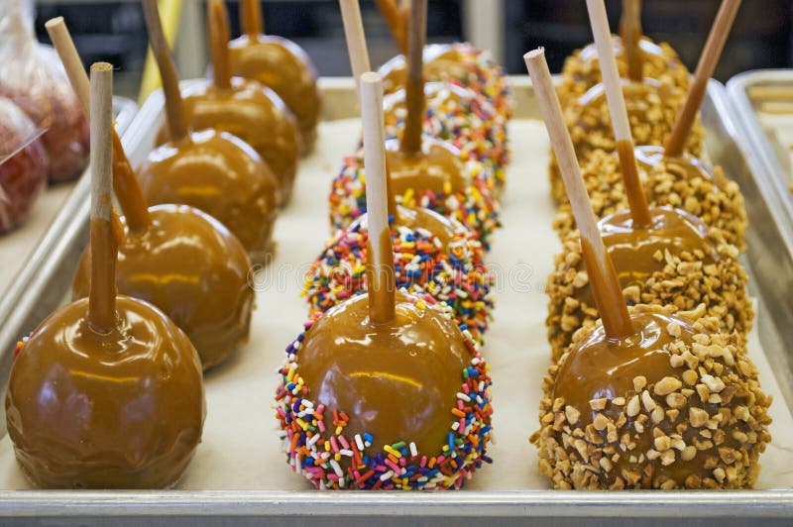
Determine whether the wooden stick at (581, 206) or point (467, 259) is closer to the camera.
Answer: the wooden stick at (581, 206)
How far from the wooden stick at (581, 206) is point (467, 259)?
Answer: about 12.3 cm
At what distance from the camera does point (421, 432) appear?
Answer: about 62.9 cm
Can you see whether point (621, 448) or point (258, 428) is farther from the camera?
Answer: point (258, 428)
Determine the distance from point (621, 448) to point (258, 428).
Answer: about 17.5 cm
